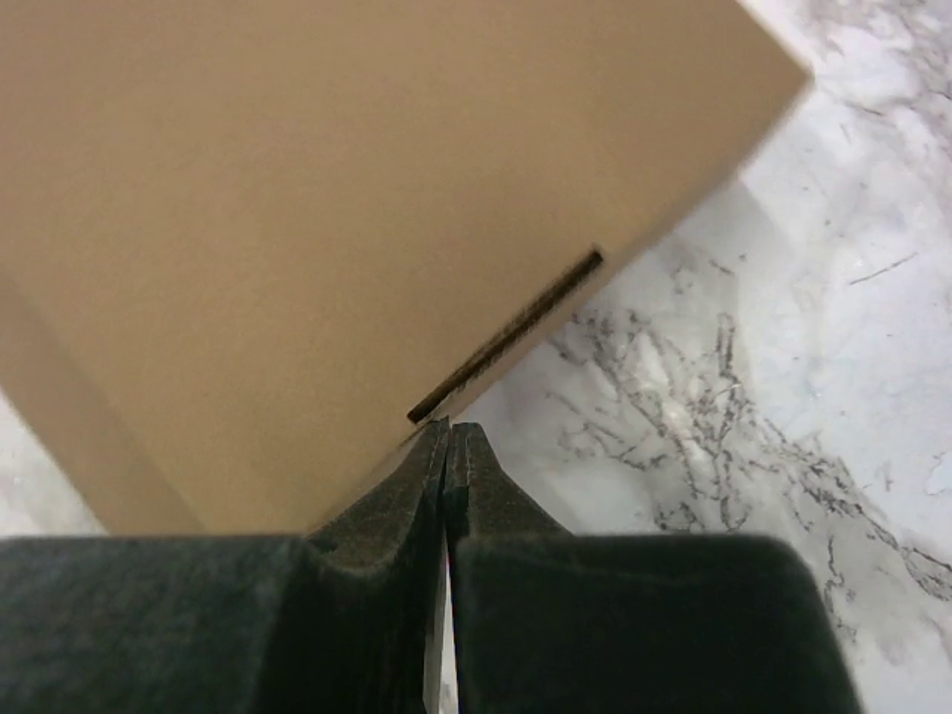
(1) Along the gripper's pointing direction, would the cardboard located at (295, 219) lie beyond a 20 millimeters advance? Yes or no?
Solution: Yes.
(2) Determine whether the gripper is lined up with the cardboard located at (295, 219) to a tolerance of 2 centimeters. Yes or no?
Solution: No.
